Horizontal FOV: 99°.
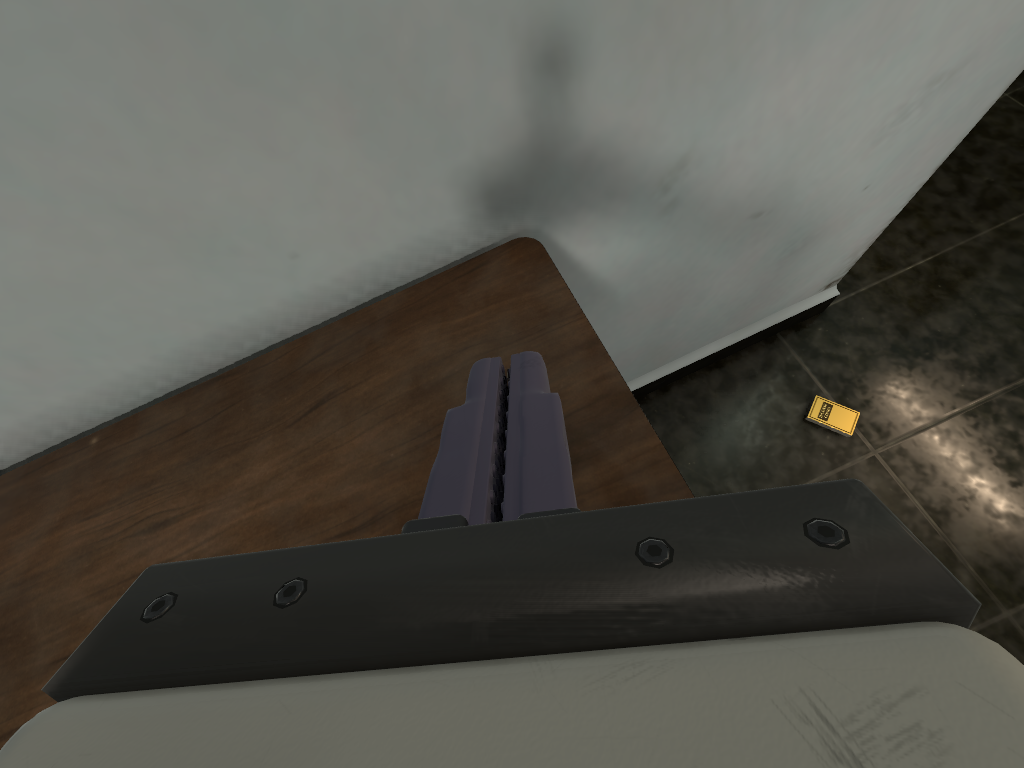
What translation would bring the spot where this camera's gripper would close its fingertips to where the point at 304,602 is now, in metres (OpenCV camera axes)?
(-0.028, 0.031, -0.092)

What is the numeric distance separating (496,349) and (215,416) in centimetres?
27.8

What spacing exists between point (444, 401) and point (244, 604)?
32.8 cm

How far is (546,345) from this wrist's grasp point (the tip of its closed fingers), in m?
0.245

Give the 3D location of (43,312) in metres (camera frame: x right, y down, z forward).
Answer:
(-0.359, -0.055, 0.338)

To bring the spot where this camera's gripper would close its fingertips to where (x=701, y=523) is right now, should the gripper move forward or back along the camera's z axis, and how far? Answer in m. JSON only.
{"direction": "back", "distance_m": 0.094}

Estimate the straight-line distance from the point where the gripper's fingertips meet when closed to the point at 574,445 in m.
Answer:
0.215

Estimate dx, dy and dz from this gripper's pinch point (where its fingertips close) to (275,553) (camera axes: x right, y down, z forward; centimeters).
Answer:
(-3.7, 2.8, -8.3)

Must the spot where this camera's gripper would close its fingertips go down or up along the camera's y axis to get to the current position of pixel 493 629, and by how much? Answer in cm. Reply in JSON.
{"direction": "down", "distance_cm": 3.0}

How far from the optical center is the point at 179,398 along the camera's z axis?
17.24 inches

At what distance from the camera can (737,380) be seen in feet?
3.640

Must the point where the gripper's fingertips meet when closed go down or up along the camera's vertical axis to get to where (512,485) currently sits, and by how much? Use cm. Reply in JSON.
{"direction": "down", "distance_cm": 2.3}

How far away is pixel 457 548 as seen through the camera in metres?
0.063

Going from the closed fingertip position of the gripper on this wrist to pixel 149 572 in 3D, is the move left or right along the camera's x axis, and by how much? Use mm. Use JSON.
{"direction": "left", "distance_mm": 58}

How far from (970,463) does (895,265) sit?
52.3 cm

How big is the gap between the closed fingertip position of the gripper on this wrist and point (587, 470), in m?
0.214

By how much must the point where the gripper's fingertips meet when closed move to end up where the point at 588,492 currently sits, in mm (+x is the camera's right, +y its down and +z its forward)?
(59, 85, 187)

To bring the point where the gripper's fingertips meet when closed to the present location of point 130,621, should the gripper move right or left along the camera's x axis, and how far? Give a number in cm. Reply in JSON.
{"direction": "left", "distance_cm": 5.5}

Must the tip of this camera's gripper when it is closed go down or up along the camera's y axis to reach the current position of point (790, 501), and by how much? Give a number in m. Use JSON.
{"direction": "down", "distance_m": 0.017}

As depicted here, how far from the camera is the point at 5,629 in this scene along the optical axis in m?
0.375
